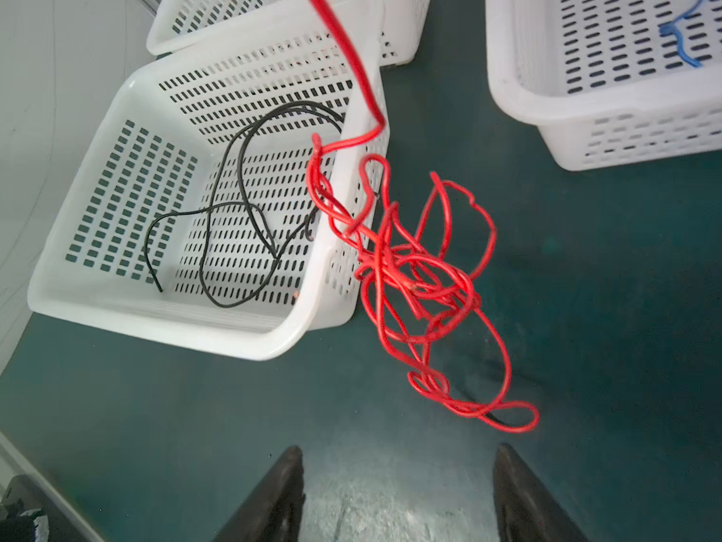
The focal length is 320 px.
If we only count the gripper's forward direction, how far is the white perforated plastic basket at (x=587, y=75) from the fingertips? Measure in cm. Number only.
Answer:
23.7
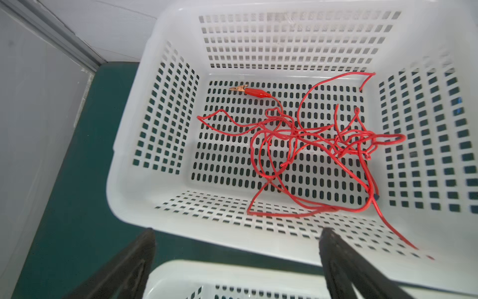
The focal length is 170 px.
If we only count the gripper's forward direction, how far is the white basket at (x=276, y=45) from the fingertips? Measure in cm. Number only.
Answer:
22.2
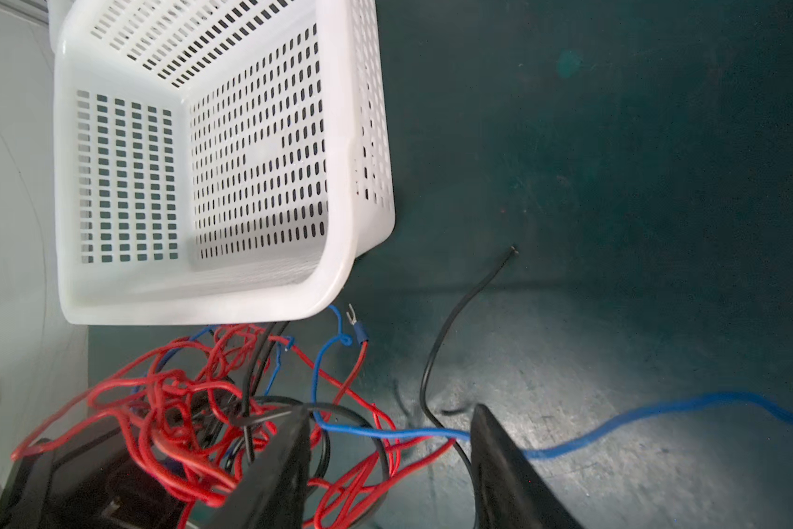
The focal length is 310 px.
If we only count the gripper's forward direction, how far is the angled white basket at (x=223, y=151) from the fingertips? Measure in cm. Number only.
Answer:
28.1
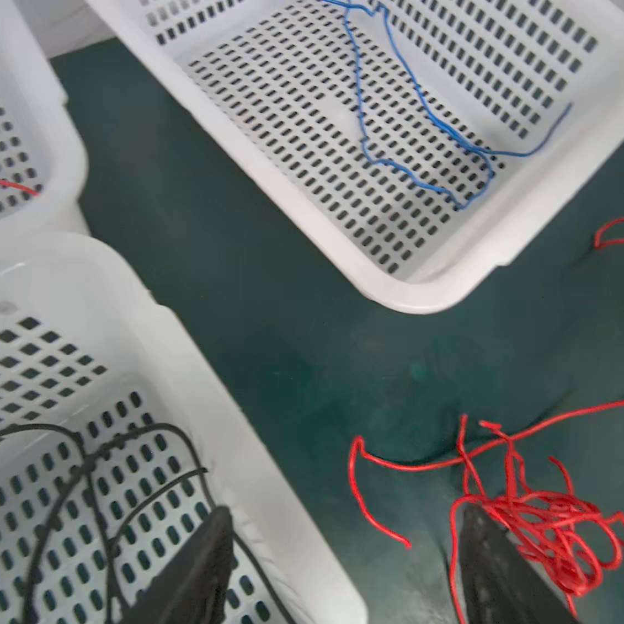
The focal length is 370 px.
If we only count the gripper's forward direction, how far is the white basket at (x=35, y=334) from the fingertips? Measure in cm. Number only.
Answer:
10.3
